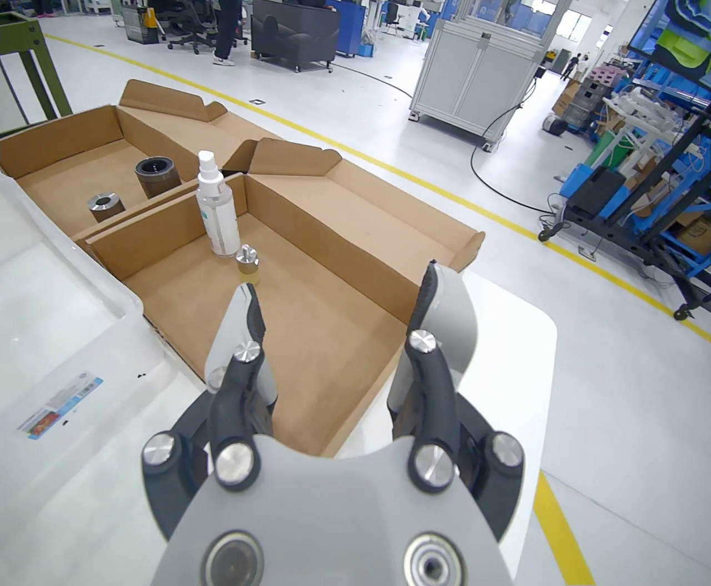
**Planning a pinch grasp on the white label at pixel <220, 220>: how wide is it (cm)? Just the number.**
3.8

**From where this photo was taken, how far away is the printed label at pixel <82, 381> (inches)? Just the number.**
7.7

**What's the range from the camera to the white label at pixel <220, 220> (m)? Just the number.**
0.324

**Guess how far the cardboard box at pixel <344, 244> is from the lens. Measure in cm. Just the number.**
35.0

